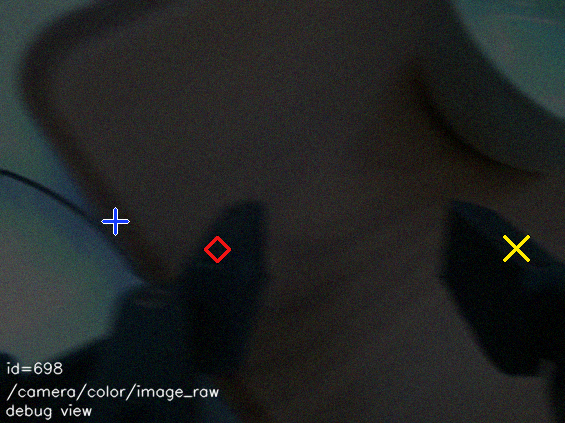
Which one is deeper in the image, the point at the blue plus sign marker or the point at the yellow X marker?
point at the blue plus sign marker
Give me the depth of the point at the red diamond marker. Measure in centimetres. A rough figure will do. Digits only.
8
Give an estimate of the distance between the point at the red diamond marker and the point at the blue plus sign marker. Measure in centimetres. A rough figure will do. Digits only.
8
